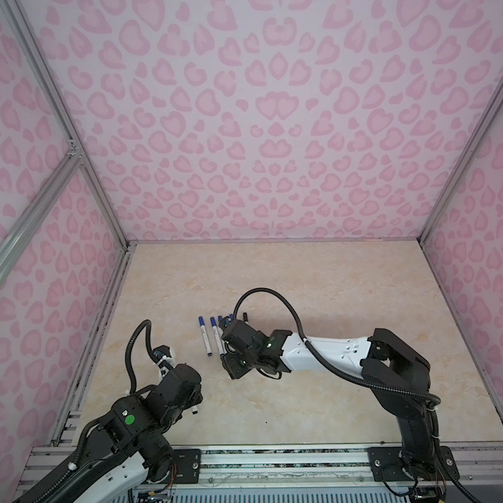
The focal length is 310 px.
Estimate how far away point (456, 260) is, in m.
1.082
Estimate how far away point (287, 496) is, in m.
0.714
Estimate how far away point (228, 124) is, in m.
0.926
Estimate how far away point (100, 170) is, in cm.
101.9
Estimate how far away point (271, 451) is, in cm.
77.6
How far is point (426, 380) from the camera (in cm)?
51.4
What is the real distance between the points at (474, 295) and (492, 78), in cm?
61.8
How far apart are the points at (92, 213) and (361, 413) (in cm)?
104.0
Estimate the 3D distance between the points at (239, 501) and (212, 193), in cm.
89.4
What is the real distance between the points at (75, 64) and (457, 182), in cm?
117.5
